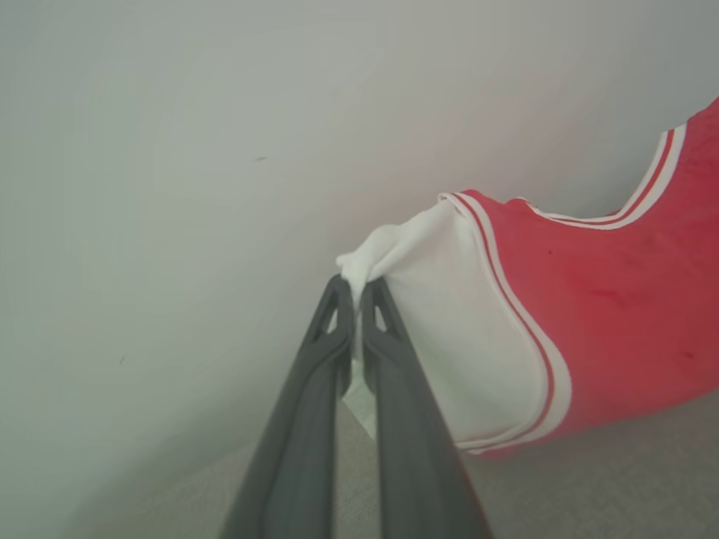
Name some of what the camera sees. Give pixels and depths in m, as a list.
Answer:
- plain pale wall (122, 188): 0.281 m

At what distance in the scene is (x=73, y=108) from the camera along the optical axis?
24.4 cm

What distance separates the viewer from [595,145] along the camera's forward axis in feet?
1.255

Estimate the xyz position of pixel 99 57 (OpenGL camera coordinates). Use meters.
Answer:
(-0.170, 0.139, -0.234)

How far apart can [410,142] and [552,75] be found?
15.0 cm

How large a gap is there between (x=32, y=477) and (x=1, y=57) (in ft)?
1.466

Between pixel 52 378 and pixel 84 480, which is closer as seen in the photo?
pixel 52 378

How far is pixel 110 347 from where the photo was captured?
0.353m

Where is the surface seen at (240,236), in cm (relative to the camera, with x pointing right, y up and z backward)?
(-10.5, 3.0, -32.9)

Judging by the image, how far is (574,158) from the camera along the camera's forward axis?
38.4cm

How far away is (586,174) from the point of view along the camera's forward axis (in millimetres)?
401

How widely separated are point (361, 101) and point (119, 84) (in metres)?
0.172

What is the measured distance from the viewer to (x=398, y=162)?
33.2cm

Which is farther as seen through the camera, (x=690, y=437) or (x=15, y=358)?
(x=15, y=358)

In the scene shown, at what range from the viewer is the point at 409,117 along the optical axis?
31.2 cm

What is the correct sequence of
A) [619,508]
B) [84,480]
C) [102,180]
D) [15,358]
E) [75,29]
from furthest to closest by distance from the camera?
[84,480] → [15,358] → [102,180] → [75,29] → [619,508]

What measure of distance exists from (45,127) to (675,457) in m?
0.446

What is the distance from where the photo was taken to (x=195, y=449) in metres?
0.459
